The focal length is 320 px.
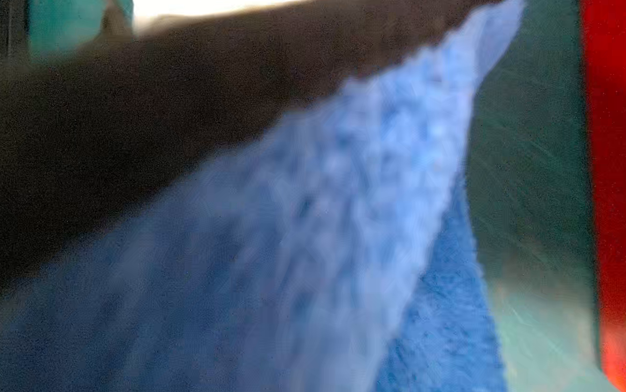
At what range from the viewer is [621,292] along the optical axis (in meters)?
0.127

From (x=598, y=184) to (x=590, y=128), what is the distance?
0.020 meters

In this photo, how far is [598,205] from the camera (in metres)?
0.128

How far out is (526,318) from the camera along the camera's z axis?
5.35 inches

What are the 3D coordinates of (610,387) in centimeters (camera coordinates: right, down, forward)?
(11.0, 6.6, 13.3)

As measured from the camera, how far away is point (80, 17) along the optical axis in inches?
6.46

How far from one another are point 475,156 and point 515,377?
0.084 meters

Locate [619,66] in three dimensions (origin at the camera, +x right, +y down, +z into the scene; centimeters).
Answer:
(10.8, -4.3, 11.9)

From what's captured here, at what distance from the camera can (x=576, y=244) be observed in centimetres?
13.0

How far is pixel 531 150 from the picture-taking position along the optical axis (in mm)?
130

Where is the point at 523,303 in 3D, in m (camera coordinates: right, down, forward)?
(0.082, 0.039, 0.136)

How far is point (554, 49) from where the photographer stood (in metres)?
0.125

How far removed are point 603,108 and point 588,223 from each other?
4.0 cm

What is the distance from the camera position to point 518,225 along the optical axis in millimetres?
133

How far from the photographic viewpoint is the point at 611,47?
0.119 m
